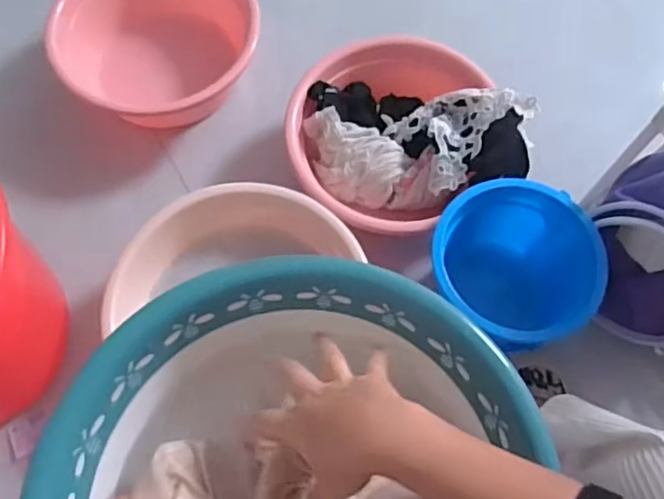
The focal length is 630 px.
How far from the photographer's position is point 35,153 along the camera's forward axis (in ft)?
3.041

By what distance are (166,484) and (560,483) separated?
278 mm

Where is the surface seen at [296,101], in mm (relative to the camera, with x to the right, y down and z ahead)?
(-50, -206, 877)

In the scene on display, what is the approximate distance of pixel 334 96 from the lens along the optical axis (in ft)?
2.882

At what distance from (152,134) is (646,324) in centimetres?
74.2

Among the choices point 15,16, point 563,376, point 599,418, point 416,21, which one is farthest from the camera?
point 416,21

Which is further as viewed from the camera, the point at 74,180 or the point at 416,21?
the point at 416,21

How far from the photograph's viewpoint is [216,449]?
50.2 cm

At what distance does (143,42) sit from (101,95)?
0.356 ft

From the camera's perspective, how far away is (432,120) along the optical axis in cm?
89.0

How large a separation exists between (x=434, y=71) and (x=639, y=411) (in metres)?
0.545

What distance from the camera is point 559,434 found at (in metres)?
0.473

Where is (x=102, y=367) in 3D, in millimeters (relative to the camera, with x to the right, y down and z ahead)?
(-170, 87, 468)

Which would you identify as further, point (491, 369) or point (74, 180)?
point (74, 180)

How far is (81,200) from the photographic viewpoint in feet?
3.111

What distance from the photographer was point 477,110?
863mm

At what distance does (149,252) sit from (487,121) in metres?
0.477

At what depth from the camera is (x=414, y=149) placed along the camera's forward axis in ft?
2.988

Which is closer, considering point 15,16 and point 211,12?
point 211,12

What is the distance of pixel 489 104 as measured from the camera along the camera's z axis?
0.853 m

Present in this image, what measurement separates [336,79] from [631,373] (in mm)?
575

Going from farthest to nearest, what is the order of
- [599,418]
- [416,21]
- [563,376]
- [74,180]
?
[416,21] → [74,180] → [563,376] → [599,418]

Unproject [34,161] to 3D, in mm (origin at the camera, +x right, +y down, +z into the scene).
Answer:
(-438, -130, 928)
